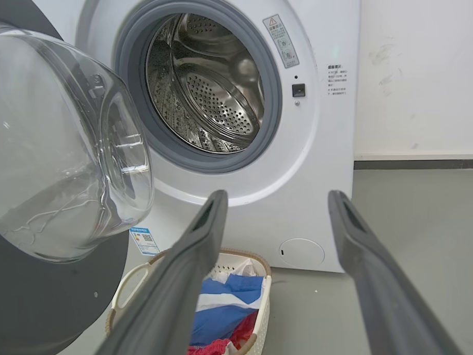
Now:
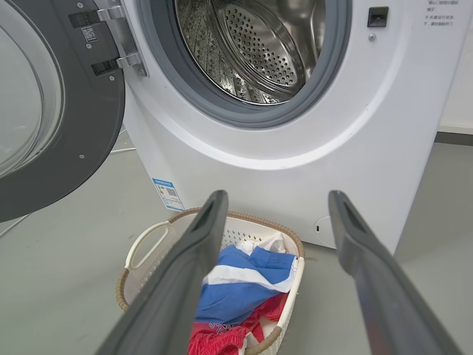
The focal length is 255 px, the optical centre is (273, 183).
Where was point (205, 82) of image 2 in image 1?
[174, 139]
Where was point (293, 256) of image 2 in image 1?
[262, 277]
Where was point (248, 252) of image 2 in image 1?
[223, 281]
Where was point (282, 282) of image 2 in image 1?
[255, 301]
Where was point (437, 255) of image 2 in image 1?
hidden
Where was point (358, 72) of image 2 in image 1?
[292, 126]
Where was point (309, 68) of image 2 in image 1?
[261, 119]
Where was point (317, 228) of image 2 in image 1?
[282, 252]
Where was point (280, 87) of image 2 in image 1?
[239, 135]
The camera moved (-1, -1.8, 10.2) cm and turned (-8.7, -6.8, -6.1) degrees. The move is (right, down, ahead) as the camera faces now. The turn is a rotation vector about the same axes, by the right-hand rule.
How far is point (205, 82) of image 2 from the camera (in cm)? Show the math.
Same point in image 1: (174, 139)
Lens distortion: small
With the camera's turn undone = (174, 139) rotated by (8.7, 6.8, 6.1) degrees = (211, 91)
Disparity in y = 91 - 82 = 9 px, too small to triangulate
Depth ≈ 50.9 cm
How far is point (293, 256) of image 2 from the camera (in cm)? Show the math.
Same point in image 1: (262, 277)
Lens distortion: small
With the camera's turn undone = (262, 277) rotated by (8.7, 6.8, 6.1) degrees = (285, 235)
Disparity in y = 235 - 256 = -21 px
Pixels from centre = 235 - 183 = 52 px
Depth = (focal length × move down - pixels from centre × move ahead) / disparity = (255 × (-1.8) - 52 × 10.2) / (-21) = (-459 - 530.4) / (-21) = -989.4 / (-21) = 47.1 cm
